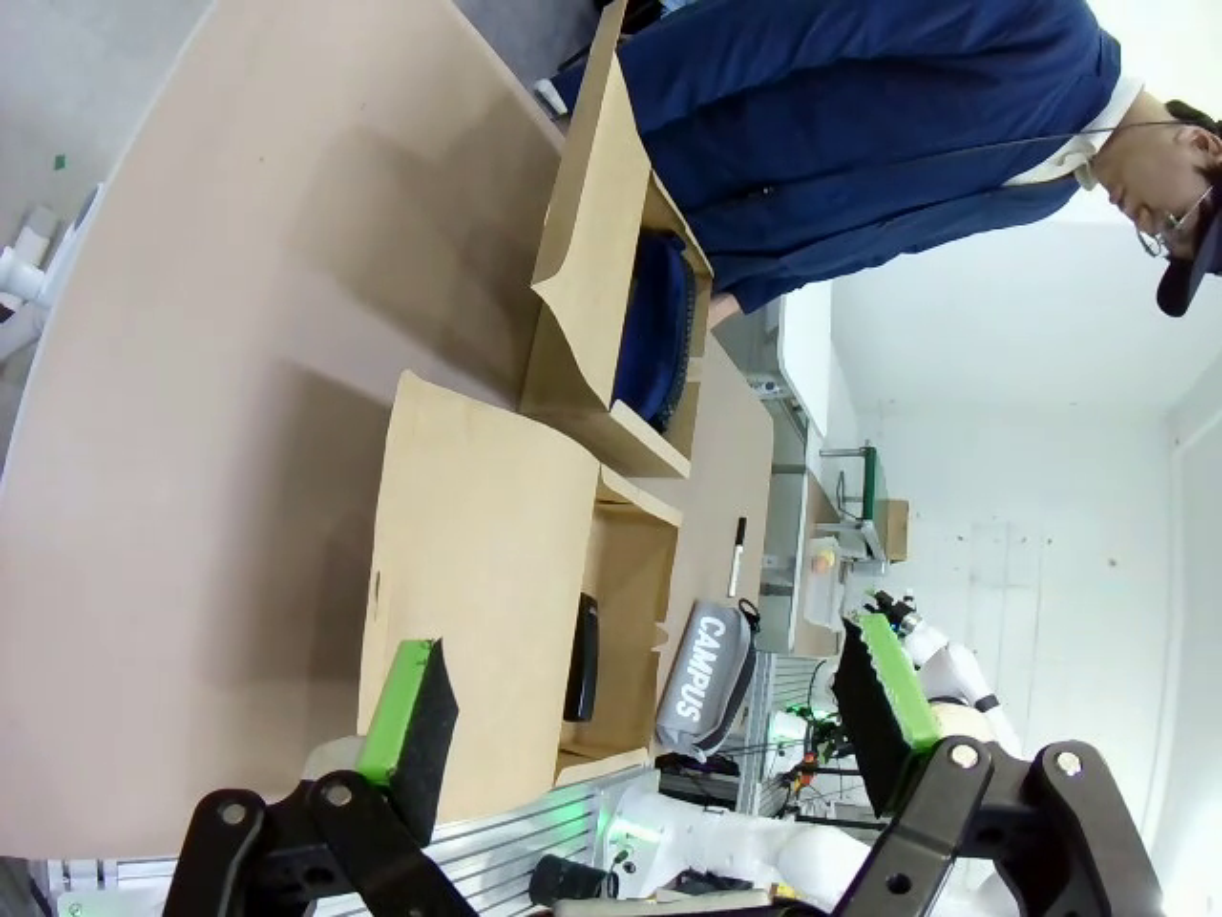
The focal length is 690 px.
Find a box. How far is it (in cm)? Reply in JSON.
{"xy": [503, 520], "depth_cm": 40.9}
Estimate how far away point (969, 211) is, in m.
0.71
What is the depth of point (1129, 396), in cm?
291.5
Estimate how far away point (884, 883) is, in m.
0.07
